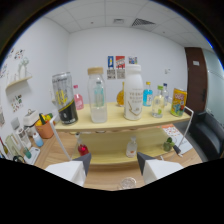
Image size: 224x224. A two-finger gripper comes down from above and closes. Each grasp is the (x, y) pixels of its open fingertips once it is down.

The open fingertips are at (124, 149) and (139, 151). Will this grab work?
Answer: No

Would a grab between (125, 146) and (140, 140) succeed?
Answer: Yes

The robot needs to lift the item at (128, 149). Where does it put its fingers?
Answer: [[126, 142], [138, 144]]

